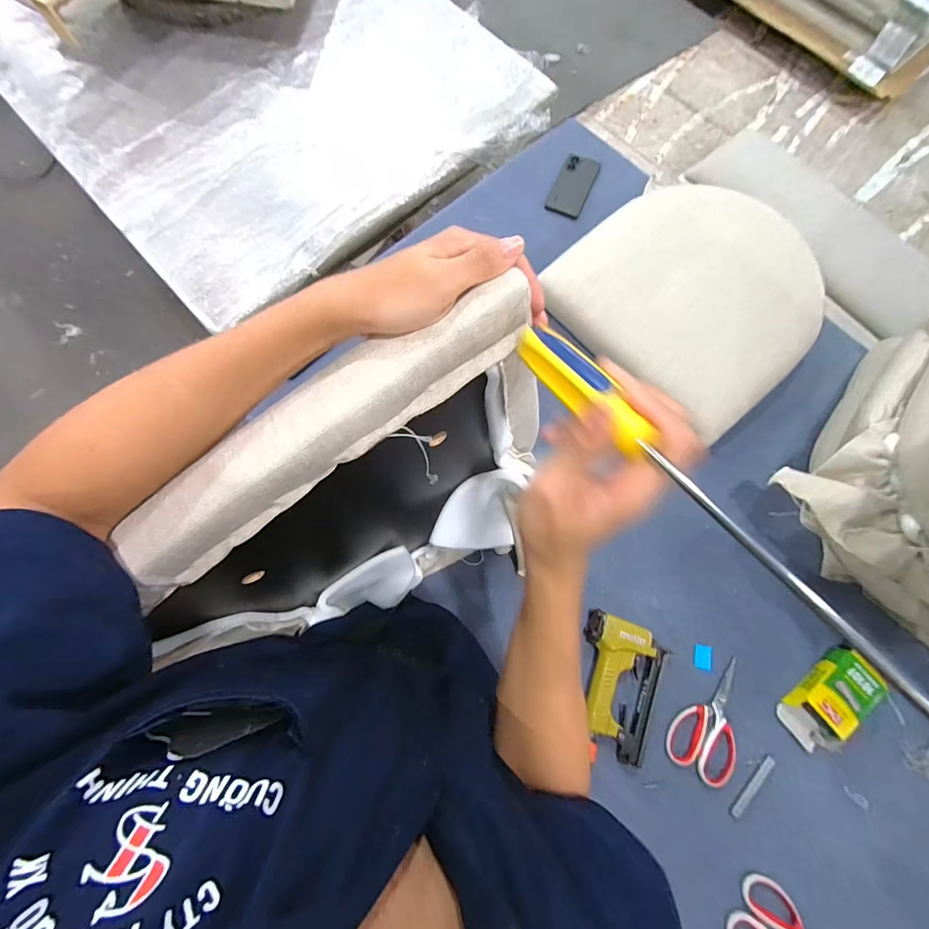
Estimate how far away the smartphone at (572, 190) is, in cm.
90.7
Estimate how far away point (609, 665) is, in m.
0.629
